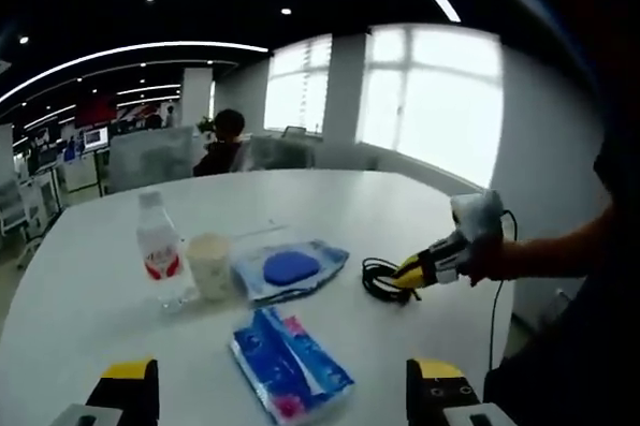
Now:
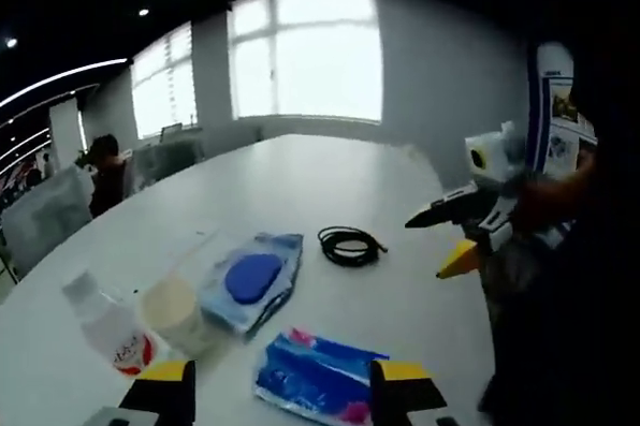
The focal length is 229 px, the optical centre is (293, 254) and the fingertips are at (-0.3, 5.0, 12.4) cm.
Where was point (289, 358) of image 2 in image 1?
[268, 330]
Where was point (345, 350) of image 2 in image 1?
[320, 353]
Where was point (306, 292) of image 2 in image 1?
[326, 298]
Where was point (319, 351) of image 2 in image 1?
[297, 340]
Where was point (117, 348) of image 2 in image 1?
[153, 251]
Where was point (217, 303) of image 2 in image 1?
[248, 271]
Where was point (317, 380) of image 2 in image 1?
[280, 361]
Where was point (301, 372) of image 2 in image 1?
[271, 348]
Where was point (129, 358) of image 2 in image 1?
[158, 263]
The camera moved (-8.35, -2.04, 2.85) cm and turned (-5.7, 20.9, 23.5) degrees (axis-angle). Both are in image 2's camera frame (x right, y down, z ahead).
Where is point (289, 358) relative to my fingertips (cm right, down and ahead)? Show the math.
In image 1: (268, 330)
Lens distortion: small
Corrected for the turn = (268, 330) rotated by (5.7, -20.9, -23.5) degrees = (212, 333)
Disparity in x = 212 - 289 = -77 px
Pixels from centre = 212 - 293 = -81 px
Depth = (focal length * move right - pixels from centre * move ahead) / disparity = (229 * (-8.35) - (-81) * 2.85) / (-77) = (-1912.15 - (-230.85)) / (-77) = -1681.3 / (-77) = 21.8 cm
Right of the camera ≈ -0.4 cm
Down from the camera ≈ 10.7 cm
From the fingertips = (right, down, depth) - fingertips = (-0.4, 10.7, 21.8) - (-0.3, 5.0, 12.4) = (-0.1, 5.7, 9.4) cm
Between the fingers? no
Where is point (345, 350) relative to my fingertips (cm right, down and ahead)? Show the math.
In image 1: (320, 353)
Lens distortion: small
Corrected for the turn = (320, 353) rotated by (5.7, -20.9, -23.5) degrees = (270, 326)
Disparity in x = 270 - 345 = -75 px
Pixels from centre = 270 - 293 = -23 px
Depth = (focal length * move right - pixels from centre * move ahead) / disparity = (229 * (-8.35) - (-23) * 2.85) / (-75) = (-1912.15 - (-65.55)) / (-75) = -1846.6 / (-75) = 24.6 cm
Right of the camera ≈ 6.0 cm
Down from the camera ≈ 11.2 cm
From the fingertips = (right, down, depth) - fingertips = (6.0, 11.2, 24.6) - (-0.3, 5.0, 12.4) = (6.3, 6.2, 12.2) cm
Between the fingers? no
